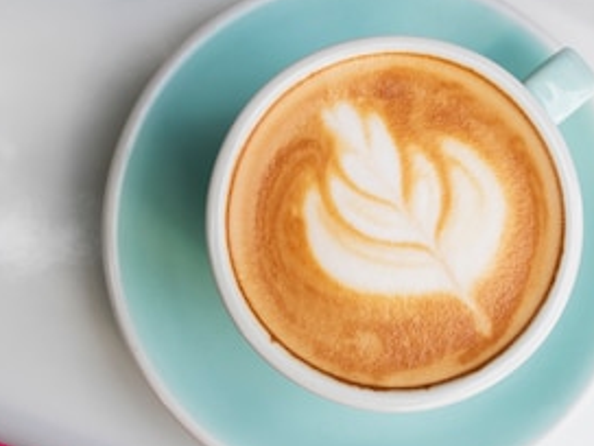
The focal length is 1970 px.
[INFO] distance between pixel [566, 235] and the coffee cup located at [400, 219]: 4.5 cm
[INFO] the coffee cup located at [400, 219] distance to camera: 52.7 cm
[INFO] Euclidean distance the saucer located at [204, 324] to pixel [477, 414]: 8.1 cm
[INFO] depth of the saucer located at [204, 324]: 55.7 cm
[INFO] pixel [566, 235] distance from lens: 53.1 cm
